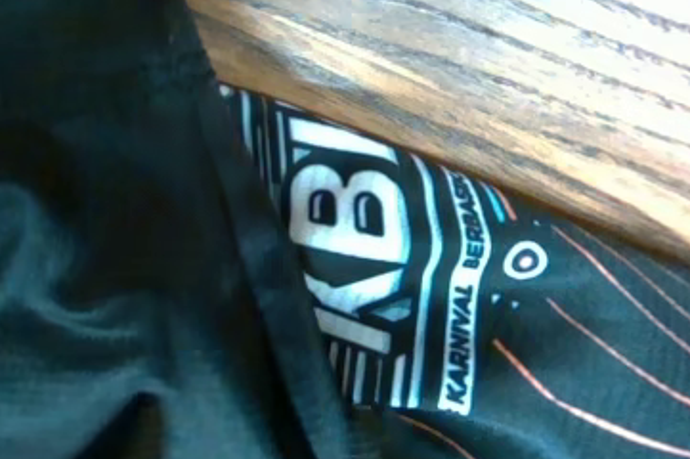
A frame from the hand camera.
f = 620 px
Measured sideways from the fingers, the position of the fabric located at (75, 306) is 3.1 cm left.
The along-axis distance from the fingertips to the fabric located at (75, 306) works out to 1.6 cm.
